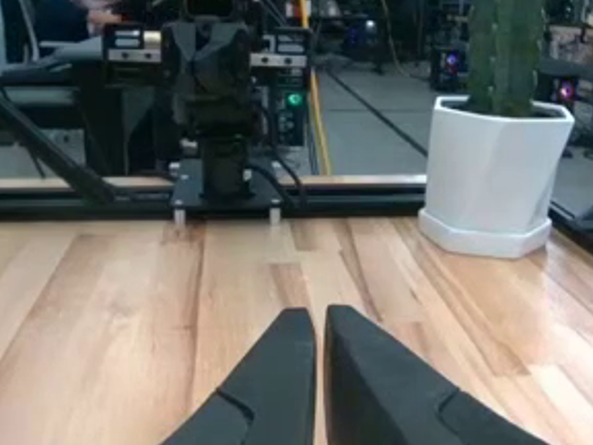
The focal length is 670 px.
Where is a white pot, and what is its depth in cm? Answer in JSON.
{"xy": [493, 161], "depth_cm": 62.3}
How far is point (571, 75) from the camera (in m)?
5.28
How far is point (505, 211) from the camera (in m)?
0.64
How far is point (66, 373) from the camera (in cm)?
45.7
